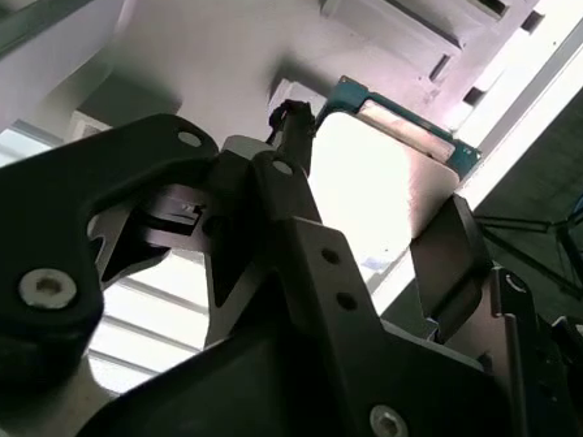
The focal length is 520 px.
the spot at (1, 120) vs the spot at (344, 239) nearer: spot at (344, 239)
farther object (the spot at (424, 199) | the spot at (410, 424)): spot at (424, 199)
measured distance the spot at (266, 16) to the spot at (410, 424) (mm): 185
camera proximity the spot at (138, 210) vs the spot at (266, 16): spot at (138, 210)
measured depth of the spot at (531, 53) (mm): 217
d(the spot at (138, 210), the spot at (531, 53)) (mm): 189
